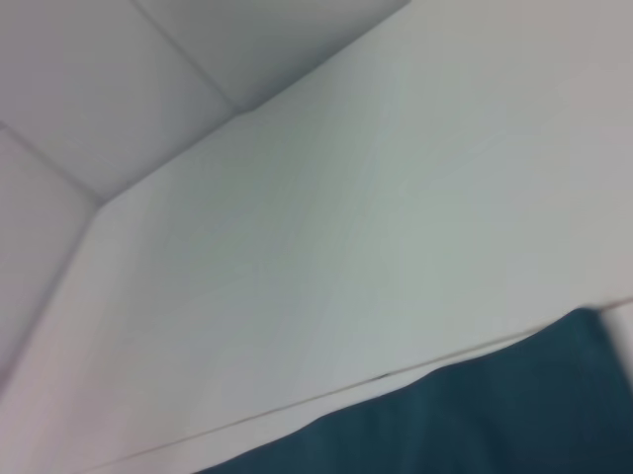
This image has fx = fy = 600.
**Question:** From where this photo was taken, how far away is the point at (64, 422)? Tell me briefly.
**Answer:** Looks like 723 millimeters.

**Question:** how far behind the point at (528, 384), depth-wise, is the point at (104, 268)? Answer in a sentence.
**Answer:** The point at (104, 268) is 610 millimeters farther back.

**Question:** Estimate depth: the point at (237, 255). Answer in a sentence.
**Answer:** The depth is 703 millimeters.

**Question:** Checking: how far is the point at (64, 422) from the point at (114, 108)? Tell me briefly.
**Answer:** Looks like 537 millimeters.

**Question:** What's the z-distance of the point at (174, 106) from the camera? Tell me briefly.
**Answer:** Looks like 1015 millimeters.

